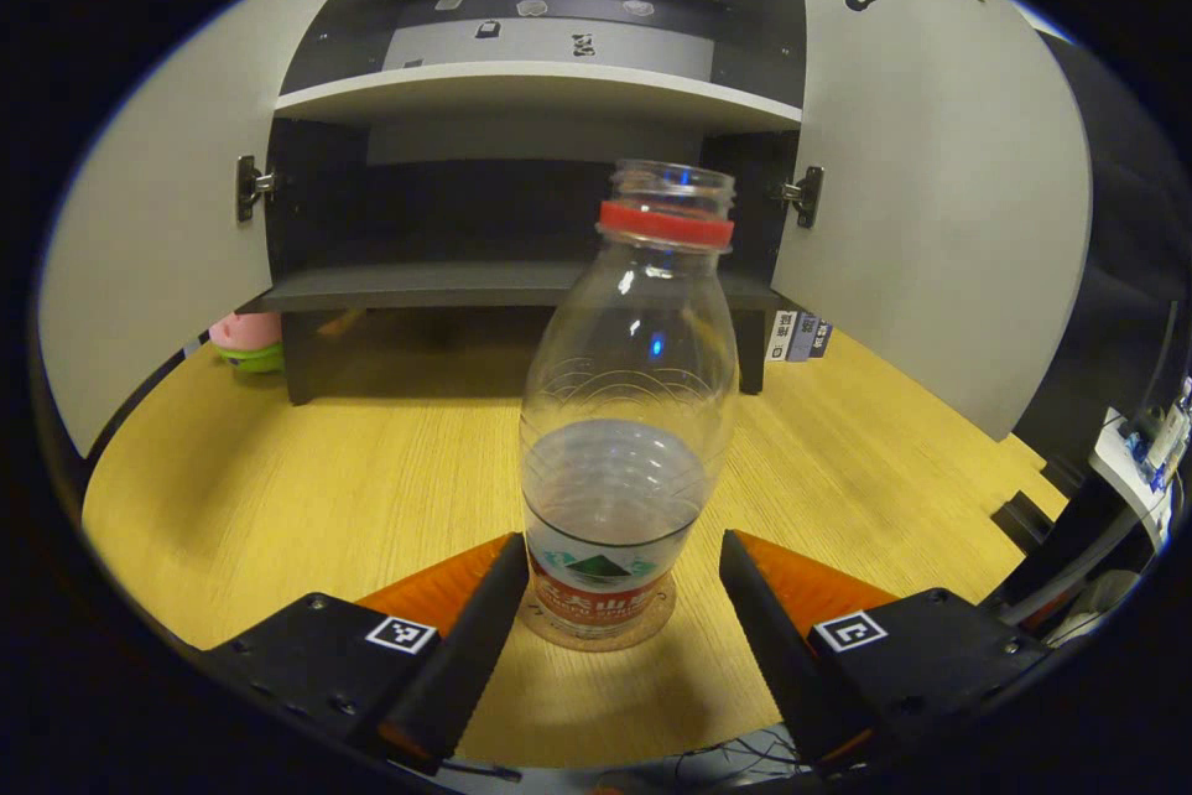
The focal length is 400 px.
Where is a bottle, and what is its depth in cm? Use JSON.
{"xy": [631, 378], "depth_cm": 8.1}
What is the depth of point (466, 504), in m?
0.221
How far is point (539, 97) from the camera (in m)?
0.283
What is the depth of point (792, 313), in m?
0.432
